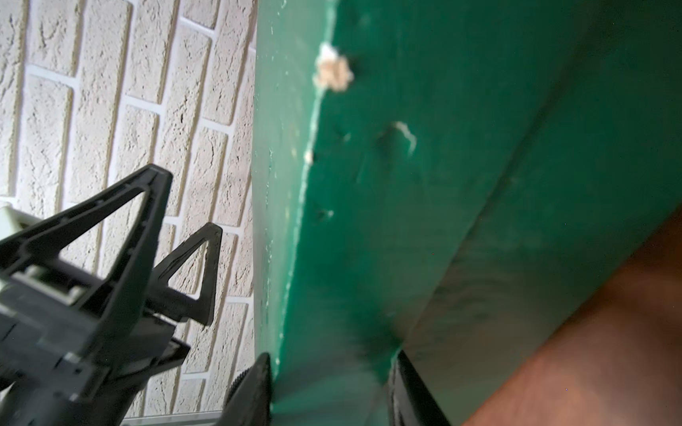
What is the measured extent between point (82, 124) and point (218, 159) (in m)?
0.171

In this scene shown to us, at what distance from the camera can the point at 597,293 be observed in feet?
0.402

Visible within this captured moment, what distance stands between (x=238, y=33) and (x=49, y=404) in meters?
0.450

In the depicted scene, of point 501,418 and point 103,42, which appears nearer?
point 501,418

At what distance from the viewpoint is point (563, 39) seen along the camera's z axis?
0.151 feet

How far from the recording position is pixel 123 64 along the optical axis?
35.4 cm

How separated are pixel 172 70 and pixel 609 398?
51.4cm

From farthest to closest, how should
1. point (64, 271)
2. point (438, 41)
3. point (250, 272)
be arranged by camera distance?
point (250, 272)
point (64, 271)
point (438, 41)

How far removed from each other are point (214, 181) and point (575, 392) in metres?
0.464

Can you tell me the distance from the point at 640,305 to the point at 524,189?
4.05 inches

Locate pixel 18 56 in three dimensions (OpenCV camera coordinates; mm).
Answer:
(-385, -174, 309)

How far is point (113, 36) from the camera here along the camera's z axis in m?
0.342

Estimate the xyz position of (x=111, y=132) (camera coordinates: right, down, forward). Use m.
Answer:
(-0.321, -0.104, 0.365)

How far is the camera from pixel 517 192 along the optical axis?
0.062 m

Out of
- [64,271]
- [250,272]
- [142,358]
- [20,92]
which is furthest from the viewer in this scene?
[250,272]

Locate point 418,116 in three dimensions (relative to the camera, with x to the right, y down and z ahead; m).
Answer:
(0.013, -0.016, 0.047)

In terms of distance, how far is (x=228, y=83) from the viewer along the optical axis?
417 millimetres

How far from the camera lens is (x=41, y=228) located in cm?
13.0

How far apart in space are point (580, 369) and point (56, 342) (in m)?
0.232

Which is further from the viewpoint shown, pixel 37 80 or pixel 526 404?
pixel 37 80

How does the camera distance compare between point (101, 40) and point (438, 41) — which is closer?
point (438, 41)

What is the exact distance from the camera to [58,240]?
13.5 centimetres

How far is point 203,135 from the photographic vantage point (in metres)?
0.417
